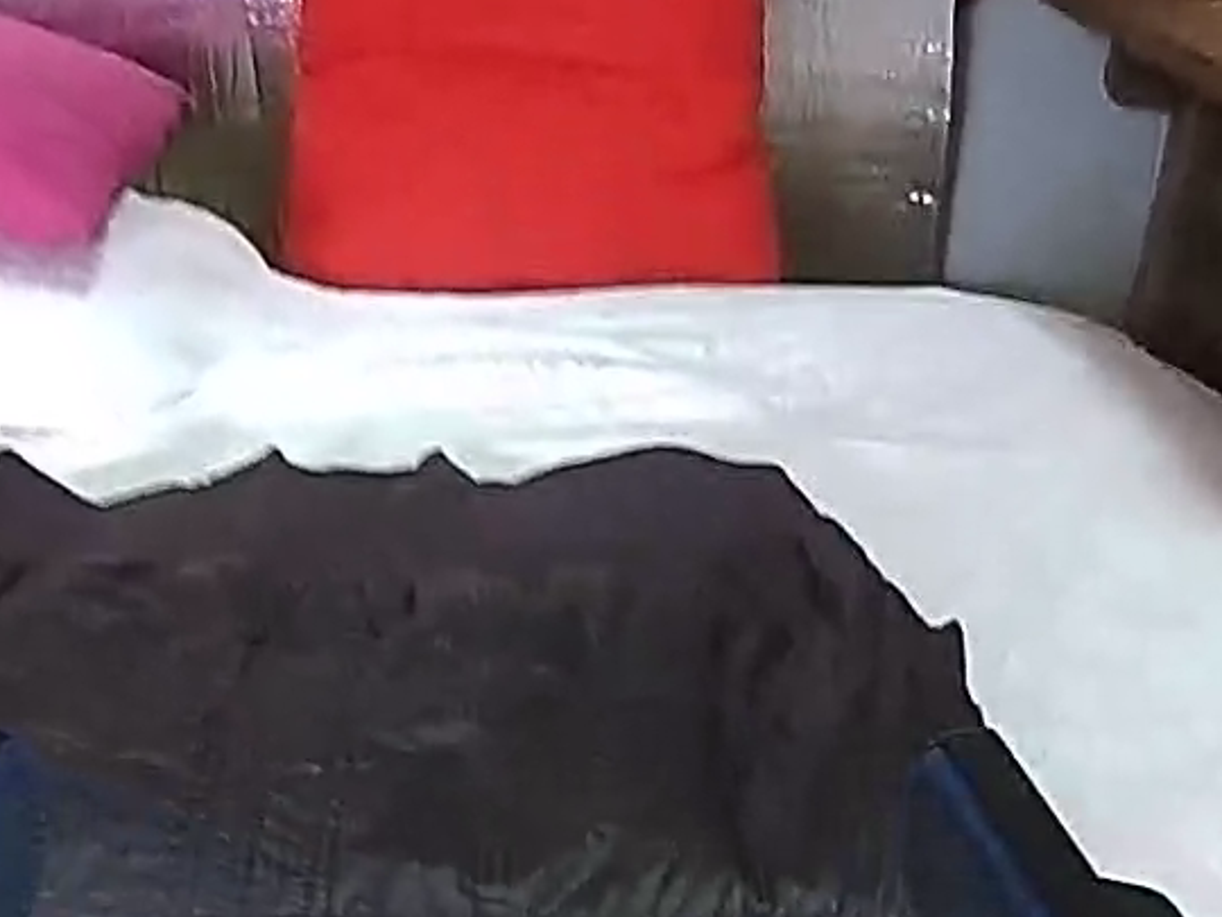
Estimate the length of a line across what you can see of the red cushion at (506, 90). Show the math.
Real span ≈ 38.6 cm
Edges: (297, 96), (761, 84)
Span in the image = √((761 - 297)² + (96 - 84)²) = 464 px
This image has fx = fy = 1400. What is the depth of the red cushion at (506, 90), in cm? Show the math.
Distance from the camera = focal length × real span / span in the image = 1400 × 38.6 / 464 = 116.5 cm
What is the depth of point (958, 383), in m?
0.864
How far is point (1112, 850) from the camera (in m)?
0.468
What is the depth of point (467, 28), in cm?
114.3
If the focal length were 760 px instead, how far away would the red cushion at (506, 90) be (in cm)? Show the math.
Distance from the camera = focal length × real span / span in the image = 760 × 38.6 / 464 = 63.2 cm
